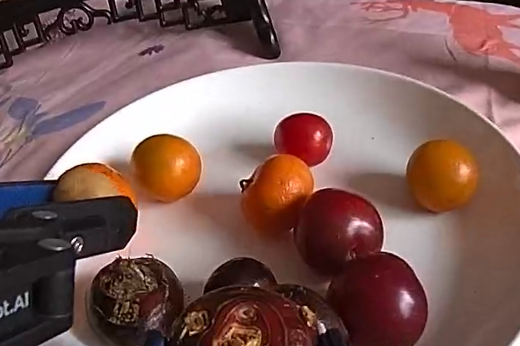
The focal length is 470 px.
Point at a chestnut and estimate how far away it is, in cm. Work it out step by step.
Location: (136, 296)
Endpoints: (90, 325), (176, 276)
Apparent span = sqrt((176 - 90)^2 + (325 - 276)^2) = 99 px
Actual span ≈ 4.1 cm
Depth = focal length * actual span / apparent span = 470 * 4.1 / 99 = 19.5 cm
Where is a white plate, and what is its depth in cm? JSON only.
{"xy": [481, 261], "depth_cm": 19.7}
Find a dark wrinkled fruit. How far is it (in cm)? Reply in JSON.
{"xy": [243, 344], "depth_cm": 11.0}
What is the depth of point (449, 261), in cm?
20.7
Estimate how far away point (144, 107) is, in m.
0.293
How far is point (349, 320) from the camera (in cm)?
16.6
